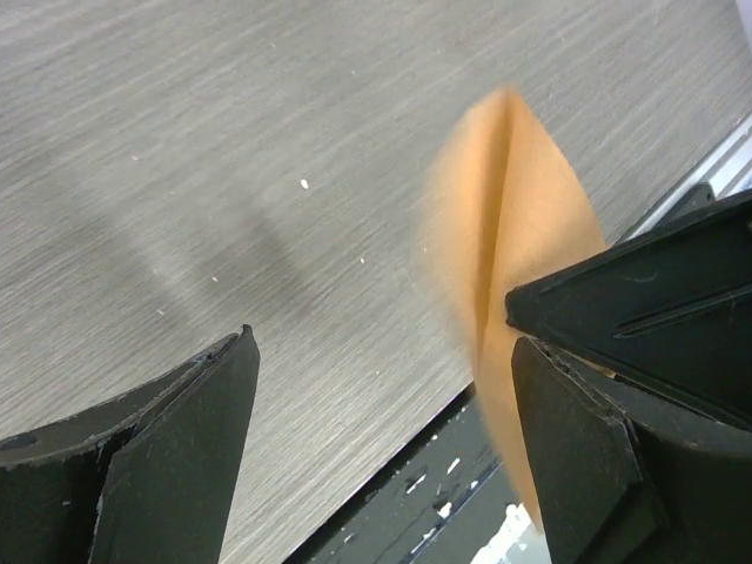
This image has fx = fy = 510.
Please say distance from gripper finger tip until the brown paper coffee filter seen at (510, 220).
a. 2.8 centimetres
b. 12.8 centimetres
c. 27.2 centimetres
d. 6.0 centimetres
d. 6.0 centimetres
